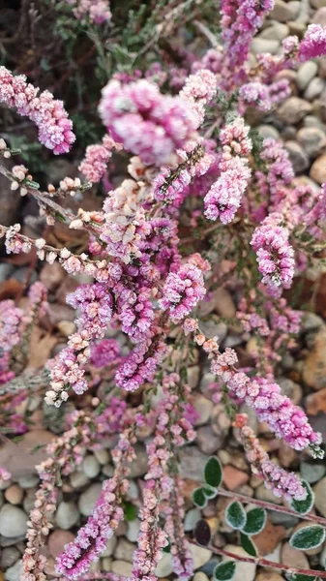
Please work out how wide the green leaf seen at <306, 502> is.
about 1.1 cm
Judging by the image, how wide do you think the flower cluster seen at <230, 173> is?
about 1.4 cm
Guess how far the green leaf seen at <306, 502> is from the lens.
about 51.5 cm
Could you tell me the width of the pink flower seen at <146, 120>?
about 2.5 cm
Figure out whether the pink flower seen at <146, 120> or the flower cluster seen at <230, 173> is nearer the camera.
the pink flower
how far apart the stone seen at <269, 537> and the dry brown leaf seen at <40, 348>
about 19.4 cm
